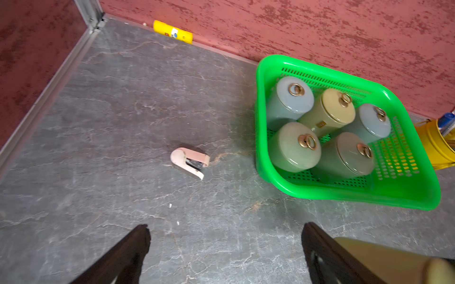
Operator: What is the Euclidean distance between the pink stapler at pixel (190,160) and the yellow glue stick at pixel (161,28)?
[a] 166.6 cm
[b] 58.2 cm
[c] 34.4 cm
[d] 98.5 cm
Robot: c
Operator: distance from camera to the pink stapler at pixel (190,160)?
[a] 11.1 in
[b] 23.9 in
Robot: a
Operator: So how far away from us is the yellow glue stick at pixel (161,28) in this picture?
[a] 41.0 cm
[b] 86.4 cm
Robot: a
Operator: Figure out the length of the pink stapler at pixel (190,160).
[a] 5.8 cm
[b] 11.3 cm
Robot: a
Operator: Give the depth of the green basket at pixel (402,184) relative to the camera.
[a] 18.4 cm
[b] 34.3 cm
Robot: b
